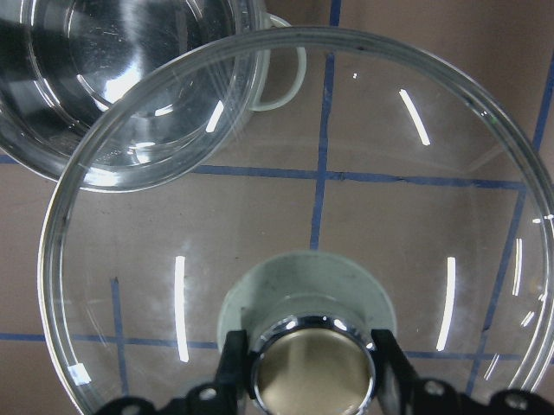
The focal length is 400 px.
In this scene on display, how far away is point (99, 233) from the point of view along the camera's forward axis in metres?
0.416

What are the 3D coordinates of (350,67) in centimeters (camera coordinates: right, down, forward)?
(7.0, -13.7, 39.4)

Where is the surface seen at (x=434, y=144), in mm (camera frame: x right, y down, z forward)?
(162, -65, 418)

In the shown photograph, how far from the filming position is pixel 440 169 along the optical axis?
44.4 cm

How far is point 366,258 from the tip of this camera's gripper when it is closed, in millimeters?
330

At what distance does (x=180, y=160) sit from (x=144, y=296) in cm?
18.7

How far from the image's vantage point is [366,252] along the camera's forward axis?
0.476 m

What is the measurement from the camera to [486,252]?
47.2 cm

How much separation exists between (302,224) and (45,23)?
0.326 meters

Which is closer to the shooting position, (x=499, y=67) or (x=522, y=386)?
(x=522, y=386)

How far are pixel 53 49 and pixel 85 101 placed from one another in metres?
0.053

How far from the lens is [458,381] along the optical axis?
49.5 centimetres

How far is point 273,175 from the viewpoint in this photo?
1.500 feet

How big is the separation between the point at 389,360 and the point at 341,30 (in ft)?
0.443

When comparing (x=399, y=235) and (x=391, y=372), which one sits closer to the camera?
(x=391, y=372)

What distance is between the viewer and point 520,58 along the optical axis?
41.5 centimetres

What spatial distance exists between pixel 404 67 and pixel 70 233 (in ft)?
0.569

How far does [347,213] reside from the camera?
1.530 ft

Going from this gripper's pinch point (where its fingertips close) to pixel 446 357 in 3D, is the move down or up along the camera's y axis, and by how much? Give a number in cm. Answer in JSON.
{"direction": "down", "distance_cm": 13.1}

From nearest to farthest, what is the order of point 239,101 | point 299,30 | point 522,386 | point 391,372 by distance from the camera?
point 391,372 → point 299,30 → point 522,386 → point 239,101

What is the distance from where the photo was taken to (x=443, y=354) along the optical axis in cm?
50.6

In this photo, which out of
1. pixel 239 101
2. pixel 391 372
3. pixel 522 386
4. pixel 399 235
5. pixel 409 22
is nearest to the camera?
pixel 391 372

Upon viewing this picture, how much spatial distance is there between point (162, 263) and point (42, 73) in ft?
0.725

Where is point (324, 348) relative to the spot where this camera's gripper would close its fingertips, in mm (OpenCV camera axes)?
(3, -12, -29)

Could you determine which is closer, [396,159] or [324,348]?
[324,348]

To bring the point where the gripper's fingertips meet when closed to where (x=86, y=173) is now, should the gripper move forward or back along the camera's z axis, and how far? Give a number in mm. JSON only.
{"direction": "forward", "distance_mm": 24}

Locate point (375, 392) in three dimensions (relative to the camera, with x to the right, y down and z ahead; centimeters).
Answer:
(3.2, 6.2, 13.3)
